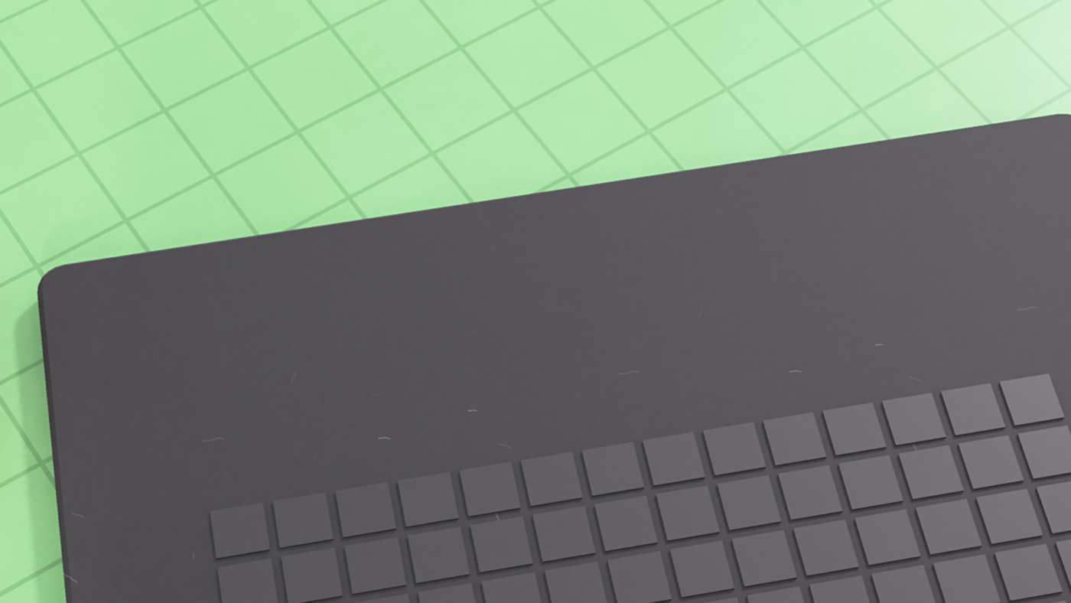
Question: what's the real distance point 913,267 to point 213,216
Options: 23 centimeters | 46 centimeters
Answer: 23 centimeters

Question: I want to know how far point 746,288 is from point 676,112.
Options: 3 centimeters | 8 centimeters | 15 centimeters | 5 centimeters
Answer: 8 centimeters

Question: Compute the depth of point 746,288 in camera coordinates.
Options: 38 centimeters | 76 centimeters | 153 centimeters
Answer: 76 centimeters

